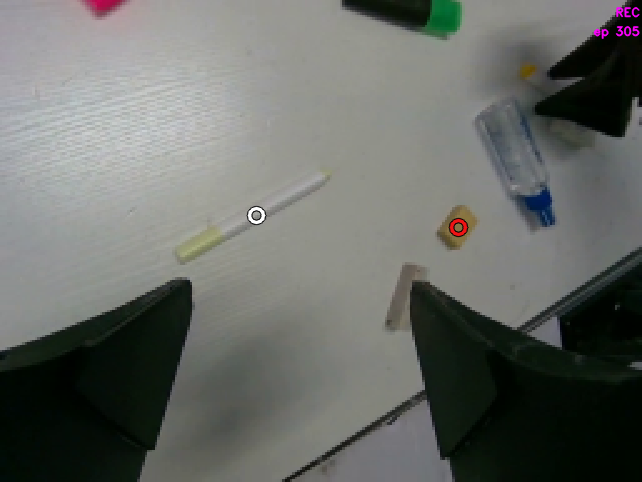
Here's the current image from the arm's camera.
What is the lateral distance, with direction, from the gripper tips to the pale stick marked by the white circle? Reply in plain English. Looks like 3.5 cm left.
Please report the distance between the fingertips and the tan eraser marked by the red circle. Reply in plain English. It's 23.6 cm.
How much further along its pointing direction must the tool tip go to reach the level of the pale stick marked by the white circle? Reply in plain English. That'd be 10.9 cm.
